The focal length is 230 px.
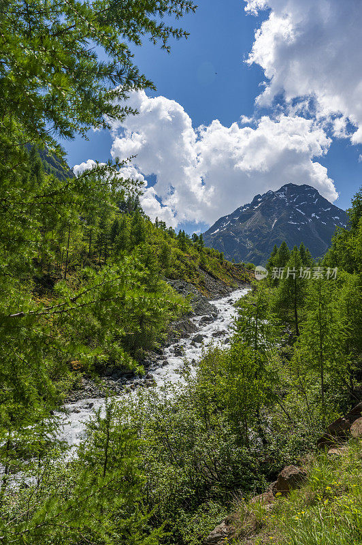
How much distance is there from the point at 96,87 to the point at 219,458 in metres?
10.6

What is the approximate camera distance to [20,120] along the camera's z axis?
2.17 meters

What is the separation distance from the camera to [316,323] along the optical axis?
13.3m

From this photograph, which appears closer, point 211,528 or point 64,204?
point 64,204

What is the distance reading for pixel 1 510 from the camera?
152 inches

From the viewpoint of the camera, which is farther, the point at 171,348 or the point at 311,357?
the point at 171,348

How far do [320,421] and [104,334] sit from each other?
1165 cm

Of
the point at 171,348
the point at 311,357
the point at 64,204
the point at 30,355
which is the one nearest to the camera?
the point at 30,355

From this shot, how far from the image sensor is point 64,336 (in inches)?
77.9

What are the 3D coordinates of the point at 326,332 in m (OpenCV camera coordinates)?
(8.21, 3.35, 13.05)

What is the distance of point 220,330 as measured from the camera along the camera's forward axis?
102 ft

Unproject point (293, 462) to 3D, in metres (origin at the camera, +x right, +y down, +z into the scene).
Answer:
(3.84, 6.46, 7.91)

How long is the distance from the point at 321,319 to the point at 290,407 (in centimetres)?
515

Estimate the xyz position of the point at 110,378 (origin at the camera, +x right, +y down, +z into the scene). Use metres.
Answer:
(-5.73, 8.61, 18.91)

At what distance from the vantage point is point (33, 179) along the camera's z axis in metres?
33.0

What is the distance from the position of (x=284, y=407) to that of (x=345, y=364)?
4973mm

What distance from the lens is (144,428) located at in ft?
26.5

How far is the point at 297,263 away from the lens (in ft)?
108

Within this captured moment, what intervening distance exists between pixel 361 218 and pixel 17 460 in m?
23.6

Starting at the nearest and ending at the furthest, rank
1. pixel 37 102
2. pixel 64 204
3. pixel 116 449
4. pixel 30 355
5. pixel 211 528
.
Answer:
pixel 37 102 → pixel 30 355 → pixel 64 204 → pixel 116 449 → pixel 211 528

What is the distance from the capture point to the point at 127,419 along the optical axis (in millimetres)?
8305

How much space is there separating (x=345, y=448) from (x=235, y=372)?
4477 mm

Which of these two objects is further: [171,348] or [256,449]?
[171,348]
